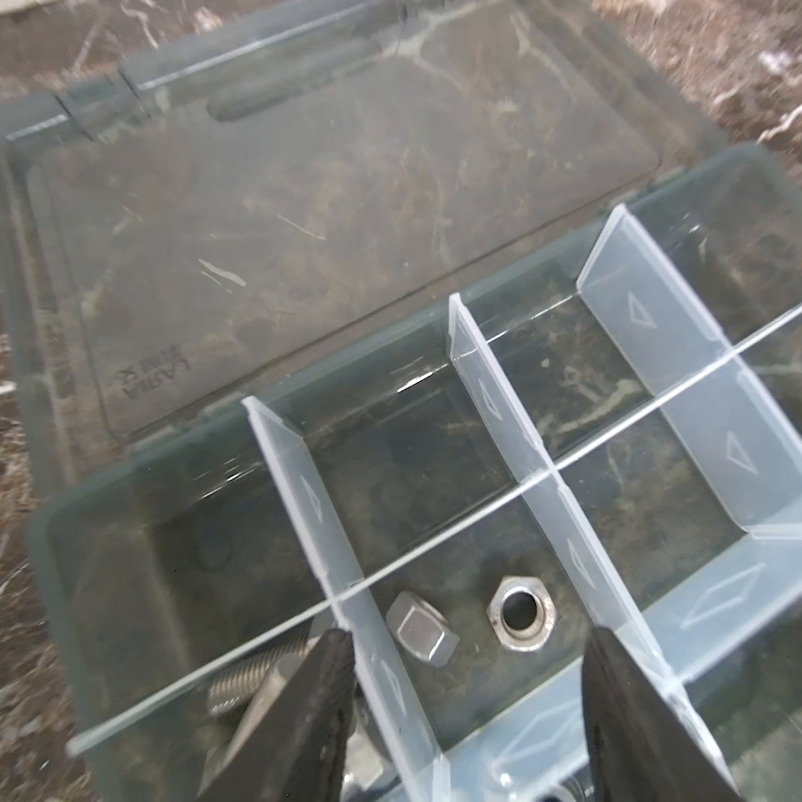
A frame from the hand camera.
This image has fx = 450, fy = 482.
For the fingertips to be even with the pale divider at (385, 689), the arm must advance 2 cm.
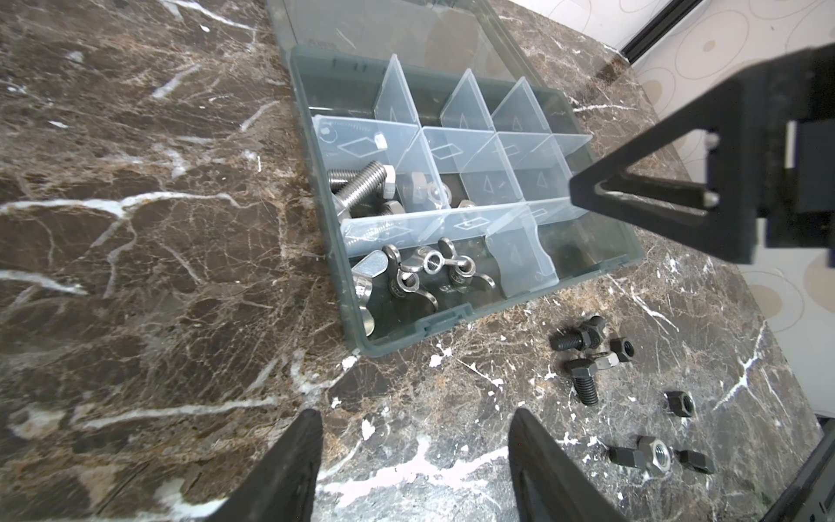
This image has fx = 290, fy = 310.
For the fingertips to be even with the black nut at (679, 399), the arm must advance 14 cm.
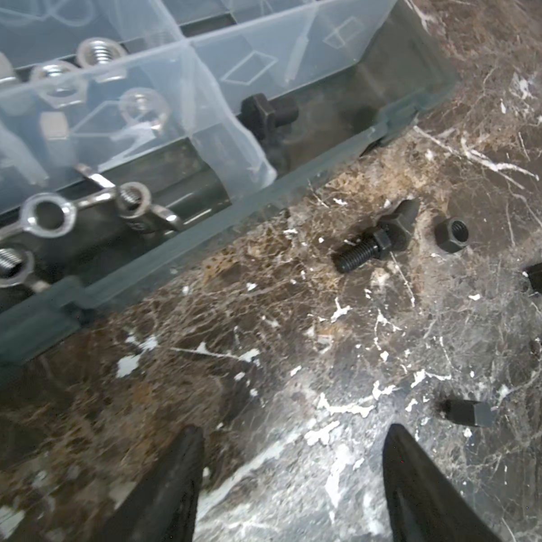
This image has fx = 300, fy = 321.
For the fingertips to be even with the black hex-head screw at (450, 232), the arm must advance 13 cm.
